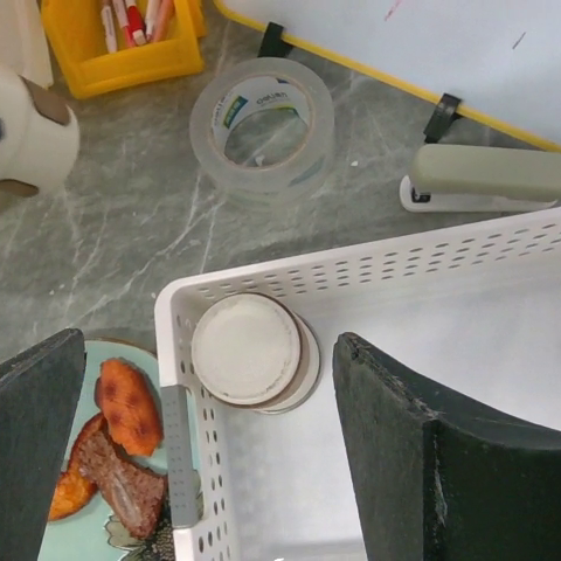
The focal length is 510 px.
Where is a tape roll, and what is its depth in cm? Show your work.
Pixel: (268, 84)
Edge pixels: (261, 59), (261, 203)
Apparent span = 203 − 59 = 144 px
Real span ≈ 11.4 cm
Distance = focal length × real span ÷ apparent span = 510 × 11.4 ÷ 144 = 40.4 cm
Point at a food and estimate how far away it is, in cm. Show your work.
Pixel: (124, 396)
Edge pixels: (108, 360), (148, 455)
Apparent span = √((148 − 108)² + (455 − 360)²) = 103 px
Real span ≈ 7.6 cm
Distance = focal length × real span ÷ apparent span = 510 × 7.6 ÷ 103 = 37.6 cm
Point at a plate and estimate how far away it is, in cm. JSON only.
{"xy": [75, 537], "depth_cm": 37.0}
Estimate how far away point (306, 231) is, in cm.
39.6
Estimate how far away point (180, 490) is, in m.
0.287
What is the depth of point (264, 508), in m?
0.350
